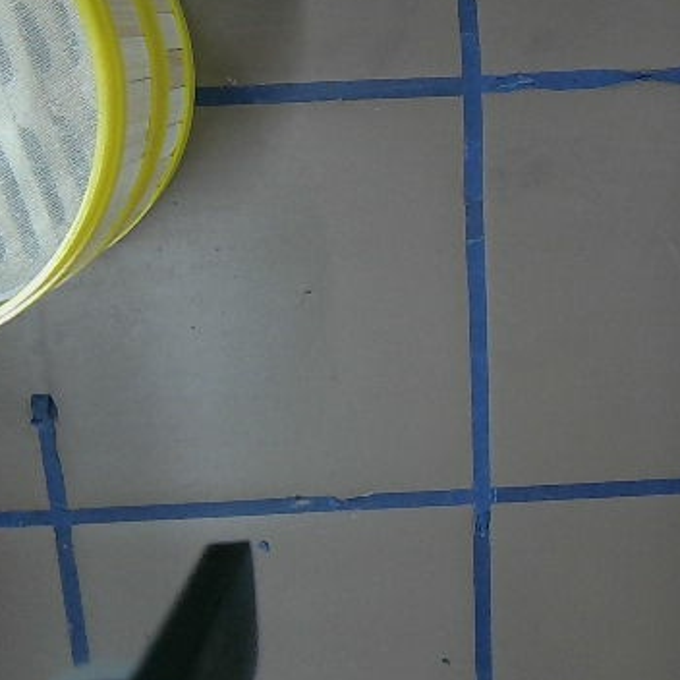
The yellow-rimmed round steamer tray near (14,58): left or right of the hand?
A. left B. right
A.
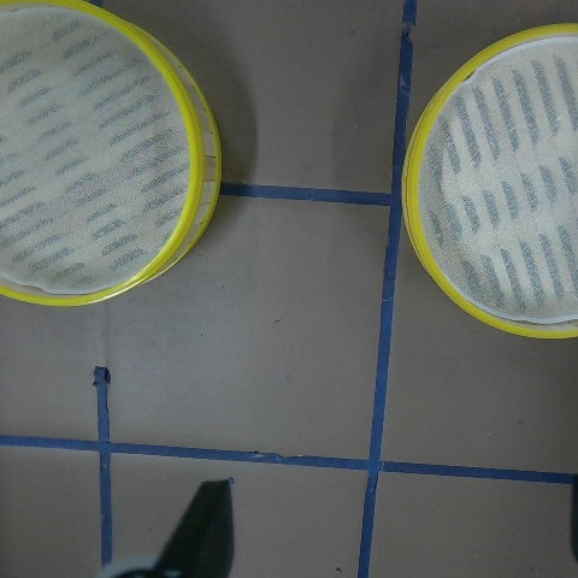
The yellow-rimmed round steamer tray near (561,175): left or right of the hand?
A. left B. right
B.
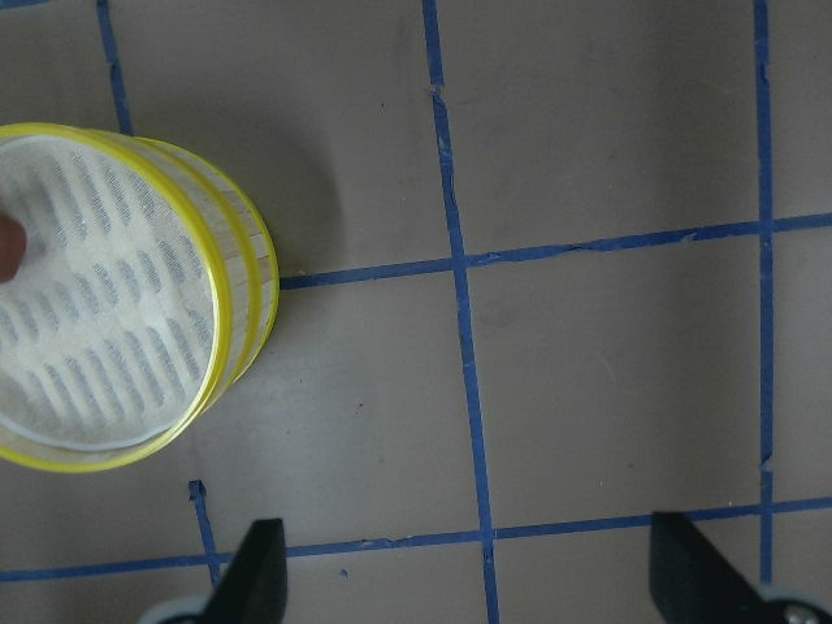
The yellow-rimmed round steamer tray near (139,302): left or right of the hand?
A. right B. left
B.
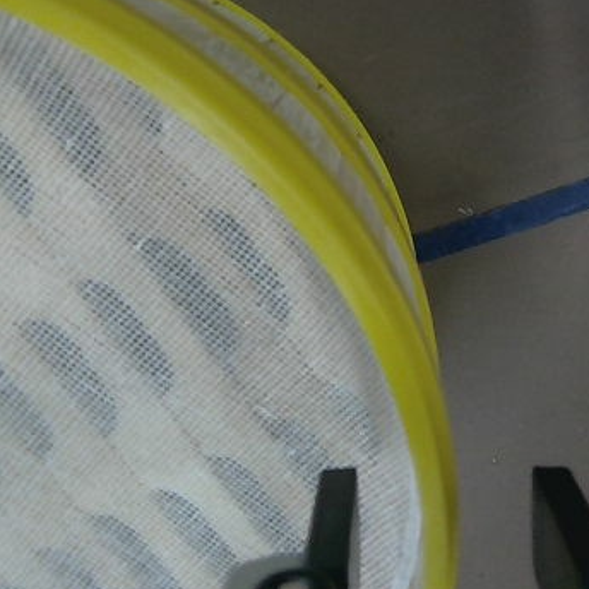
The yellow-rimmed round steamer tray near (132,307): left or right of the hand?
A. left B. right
A.
